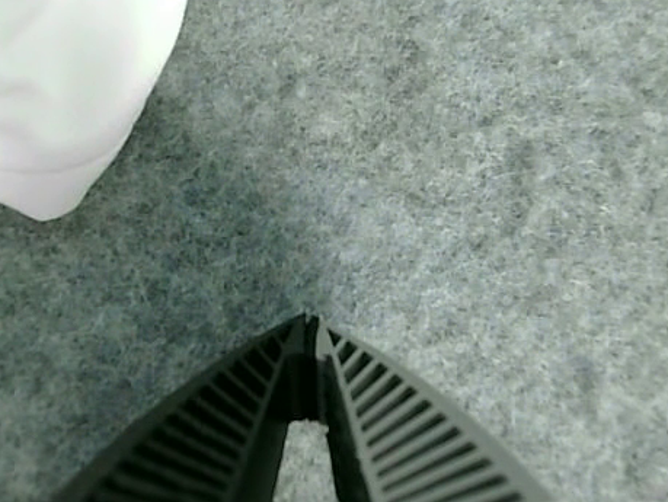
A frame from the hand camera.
Distance from camera to the point at (131, 248): does it exceed 7 centimetres?
yep

Now find how far the point at (616, 491) is from the point at (559, 493). Measure in cm. No need to be exact. Just the number.
1

nearer the camera? the point at (616, 491) or the point at (472, 450)
point at (472, 450)

Measure how far the point at (3, 355) and the point at (478, 290) are from each other. Measure in cm. No need to be exact. Just the number.
10

So how far away from us is the point at (478, 290) in this picture in cm? No need to be exact. Just the number.
14

